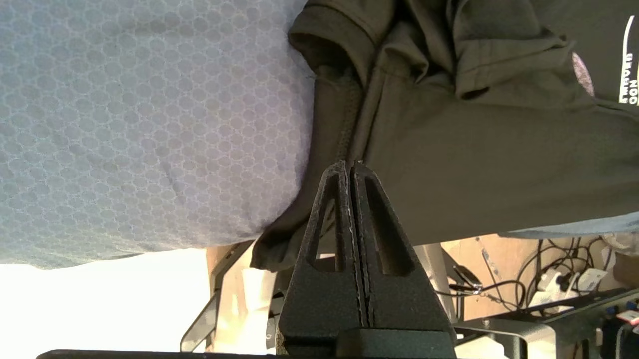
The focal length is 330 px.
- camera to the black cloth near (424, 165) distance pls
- Around 0.216m
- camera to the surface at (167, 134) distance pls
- Around 0.168m
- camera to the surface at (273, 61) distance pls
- Around 0.175m
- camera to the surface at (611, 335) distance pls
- Around 0.442m
